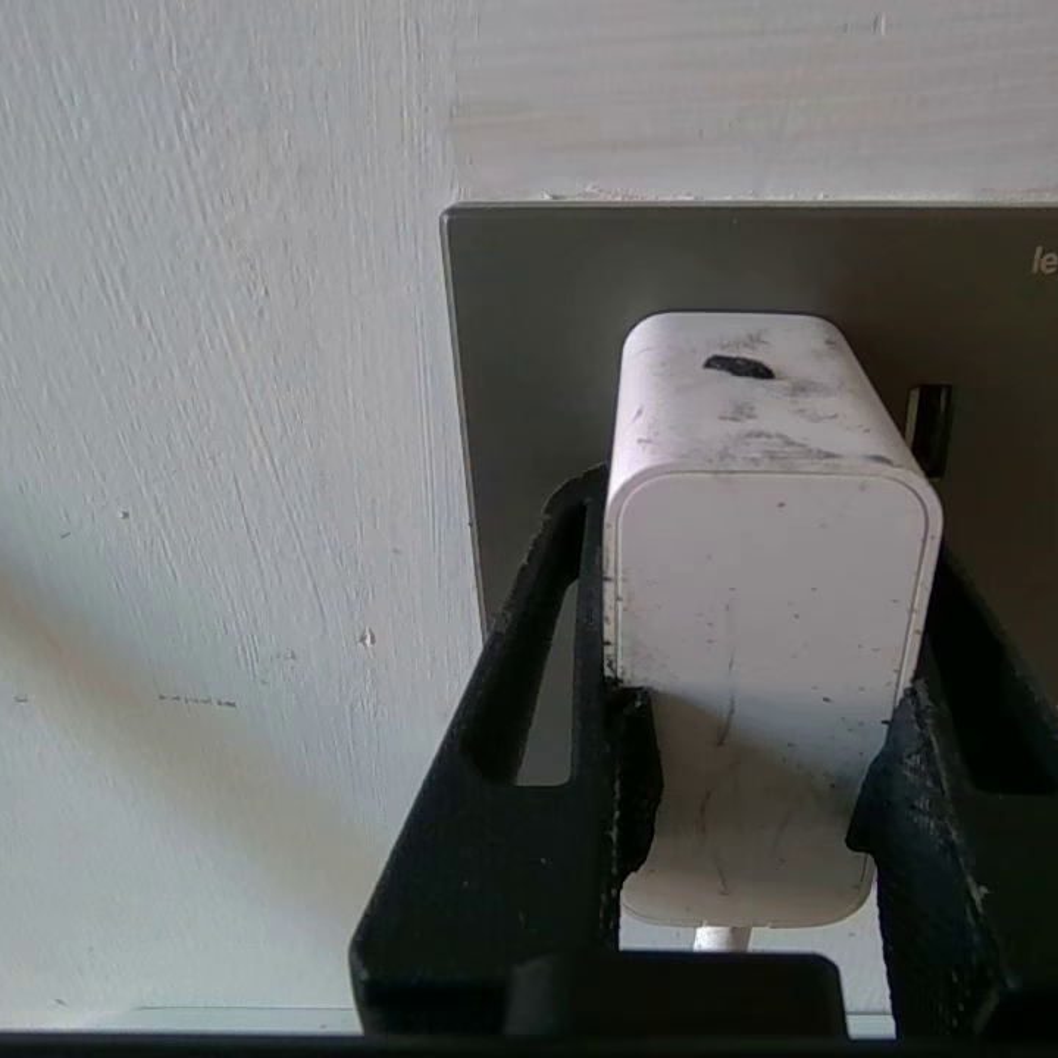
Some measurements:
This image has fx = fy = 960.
Input: Compared to the white adapter, is the dark grey wall socket down or up on screen?
(A) up (B) down
Output: (A) up
Input: The white adapter is the destination. Which way should the dark grey wall socket be pushed: left or right?
(A) right (B) left
Output: (B) left
Input: Is the white adapter narrow enough for a 15 mm grip?
(A) No (B) Yes
Output: (A) No
